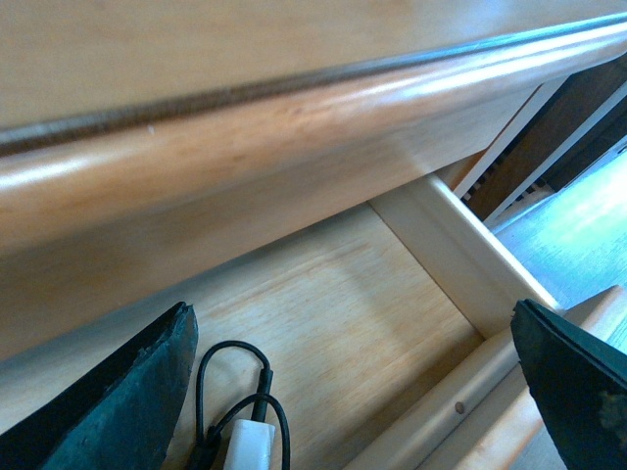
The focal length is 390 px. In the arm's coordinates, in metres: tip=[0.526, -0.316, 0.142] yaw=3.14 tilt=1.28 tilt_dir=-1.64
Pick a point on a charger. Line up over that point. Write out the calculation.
Charger: at (247, 446)
Where the gripper would land: (267, 455)
Gap right in the image ≈ -0.011 m
Gap up in the image ≈ 0.004 m
Image right, in the arm's axes = (cos(yaw), sin(yaw)) = (cos(3.14), sin(3.14)) = (-1.000, 0.002)
Image up, in the arm's axes = (-sin(yaw), cos(yaw)) = (-0.002, -1.000)
Move = gap right × image right + gap up × image up = -0.011 × (-1.000, 0.002) + 0.004 × (-0.002, -1.000) = (0.011, -0.004) m
New position = tip + move = (0.526, -0.316) + (0.011, -0.004) = (0.537, -0.320) m
Length of the move = √(0.011² + (-0.004)²) = 0.012 m
Already lined up (within 0.02 m)? 0.012 < 0.02, so yes
